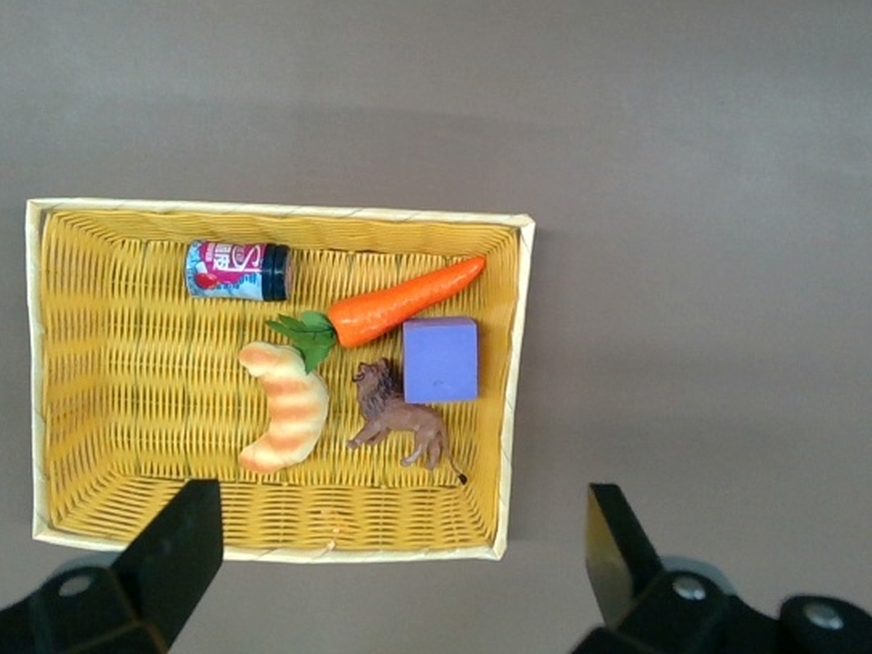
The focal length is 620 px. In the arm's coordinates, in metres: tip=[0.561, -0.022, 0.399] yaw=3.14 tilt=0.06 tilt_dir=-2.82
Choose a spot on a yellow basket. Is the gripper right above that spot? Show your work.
Yellow basket: at (97, 227)
Going straight down, the gripper lands at: (408, 301)
Gap right in the image ≈ -0.251 m
Gap up in the image ≈ 0.066 m
Image right, in the arm's axes = (cos(yaw), sin(yaw)) = (cos(3.14), sin(3.14)) = (-1.000, 0.002)
Image up, in the arm's axes = (-sin(yaw), cos(yaw)) = (-0.002, -1.000)
Move = gap right * image right + gap up * image up = -0.251 * (-1.000, 0.002) + 0.066 * (-0.002, -1.000) = (0.251, -0.067) m
Goal = tip + move = (0.561, -0.022) + (0.251, -0.067) = (0.812, -0.089) m
Length of the move = sqrt(0.251^2 + (-0.067)^2) = 0.260 m
Lined up (within 0.02 m)? 0.260 >= 0.02, so no
